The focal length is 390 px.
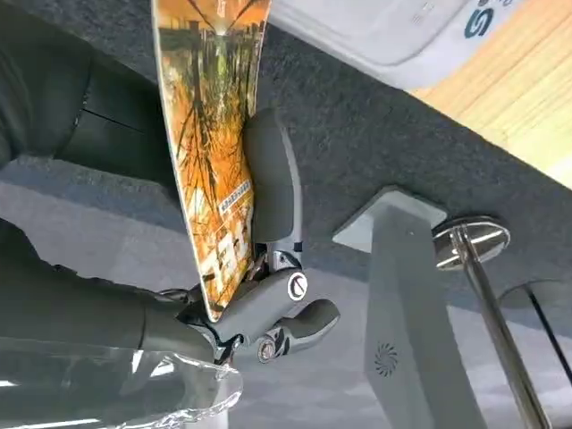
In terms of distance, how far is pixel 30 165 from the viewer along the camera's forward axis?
3.491 ft

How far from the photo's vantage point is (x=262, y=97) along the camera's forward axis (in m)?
1.012

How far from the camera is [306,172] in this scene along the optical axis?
125.4 centimetres

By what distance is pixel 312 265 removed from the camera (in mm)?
1706

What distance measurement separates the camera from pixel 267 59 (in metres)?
0.930

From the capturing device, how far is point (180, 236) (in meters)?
1.441

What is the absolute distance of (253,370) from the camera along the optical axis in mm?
2791
